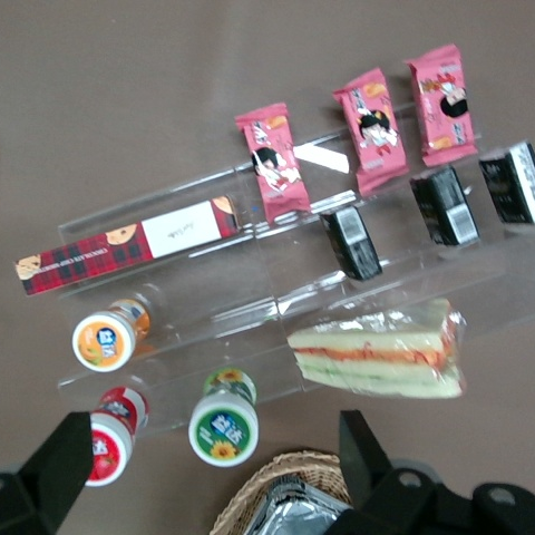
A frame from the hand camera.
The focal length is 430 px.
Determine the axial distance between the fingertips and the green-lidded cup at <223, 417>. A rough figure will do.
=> 17 cm.
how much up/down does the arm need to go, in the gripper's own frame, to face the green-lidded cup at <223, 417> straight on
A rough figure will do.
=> Down: 9 cm.
